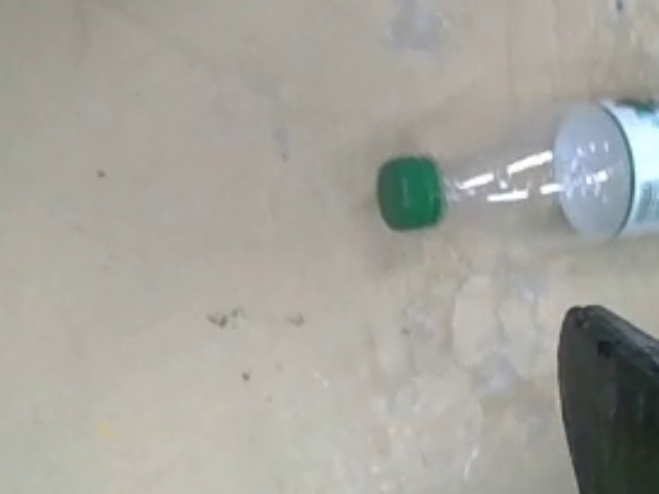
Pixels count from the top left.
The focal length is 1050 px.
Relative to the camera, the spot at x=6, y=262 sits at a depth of forty-three centimetres.
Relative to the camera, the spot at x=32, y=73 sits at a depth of forty-three centimetres.
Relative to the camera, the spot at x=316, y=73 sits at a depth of forty-seven centimetres.
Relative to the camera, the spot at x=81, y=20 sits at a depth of forty-four centimetres.
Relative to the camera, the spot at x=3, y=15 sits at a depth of forty-three centimetres.
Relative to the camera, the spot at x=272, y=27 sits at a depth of forty-seven centimetres.
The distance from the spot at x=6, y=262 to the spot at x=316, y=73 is sixteen centimetres.
